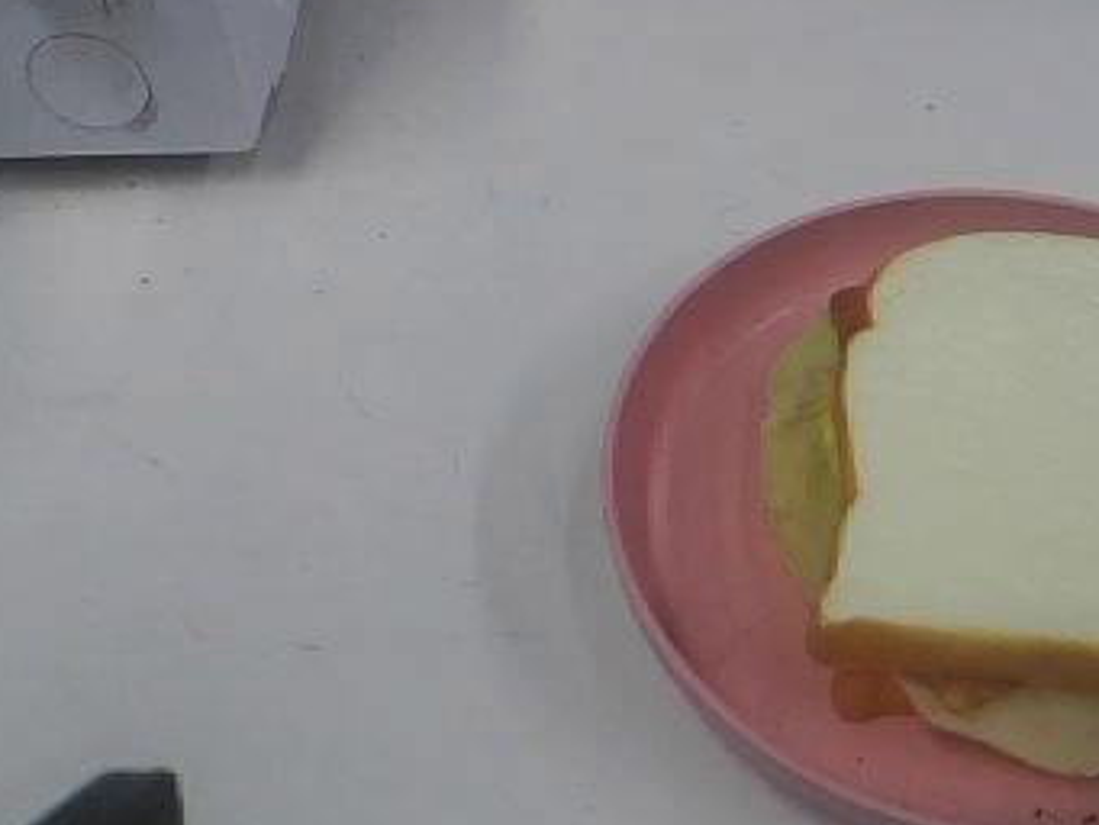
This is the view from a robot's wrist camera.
Width-wise, the round button at 85,82 comes in at 1.4 inches.
